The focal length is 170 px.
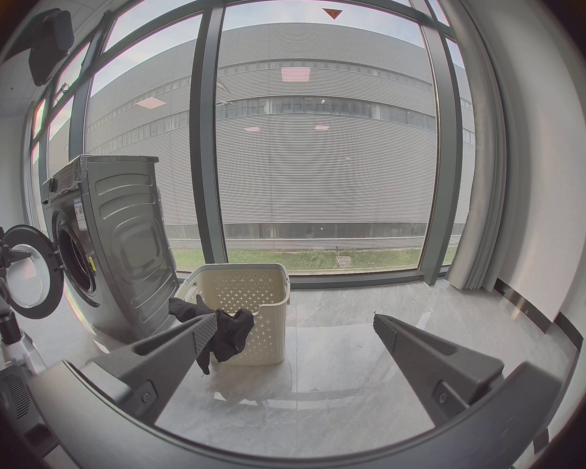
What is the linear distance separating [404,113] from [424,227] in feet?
2.565

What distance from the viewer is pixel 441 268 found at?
3.119ft

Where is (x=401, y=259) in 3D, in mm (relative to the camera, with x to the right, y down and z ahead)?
(805, 192, 1111)

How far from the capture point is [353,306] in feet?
2.944

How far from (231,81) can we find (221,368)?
1438mm

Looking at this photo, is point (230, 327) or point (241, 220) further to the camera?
point (241, 220)

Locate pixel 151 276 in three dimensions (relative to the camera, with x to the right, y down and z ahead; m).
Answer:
(-0.643, 0.195, 0.610)

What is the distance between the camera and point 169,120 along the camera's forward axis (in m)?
0.768

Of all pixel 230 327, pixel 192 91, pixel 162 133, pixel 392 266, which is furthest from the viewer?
pixel 392 266

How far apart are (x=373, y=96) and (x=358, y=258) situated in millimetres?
1033

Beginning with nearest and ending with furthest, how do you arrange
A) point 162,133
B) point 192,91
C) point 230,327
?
point 230,327, point 192,91, point 162,133

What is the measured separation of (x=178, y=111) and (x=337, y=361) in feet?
5.180

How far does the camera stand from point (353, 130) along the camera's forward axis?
2.706ft

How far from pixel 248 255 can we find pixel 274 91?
1.009 metres

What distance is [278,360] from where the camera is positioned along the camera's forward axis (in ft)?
1.874

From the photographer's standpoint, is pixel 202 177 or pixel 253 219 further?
pixel 253 219

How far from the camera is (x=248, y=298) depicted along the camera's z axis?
28.59 inches

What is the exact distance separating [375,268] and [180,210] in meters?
1.401

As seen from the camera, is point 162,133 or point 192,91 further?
point 162,133

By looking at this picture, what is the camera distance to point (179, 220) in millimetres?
985

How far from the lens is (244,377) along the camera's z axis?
1.690 ft

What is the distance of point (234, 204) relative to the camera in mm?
974

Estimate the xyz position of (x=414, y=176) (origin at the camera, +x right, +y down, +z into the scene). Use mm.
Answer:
(790, -373, 908)
